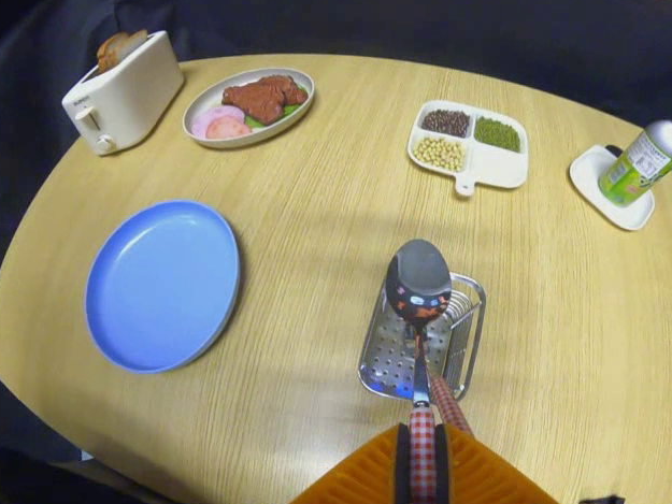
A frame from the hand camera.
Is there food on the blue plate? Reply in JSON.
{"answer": "no"}

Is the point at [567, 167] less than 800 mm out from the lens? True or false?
True

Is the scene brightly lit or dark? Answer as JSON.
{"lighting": "brightly lit"}

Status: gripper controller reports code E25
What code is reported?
E25

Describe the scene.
A gripper holds a metal spoon with a red-and-white checkered handle over a perforated metal basket on a light wooden table. Around it are a blue plate, a white toaster with bread, an oval dish of meat and vegetables, and a divided white tray of beans. A green and white can stands on a small white tray at the right.

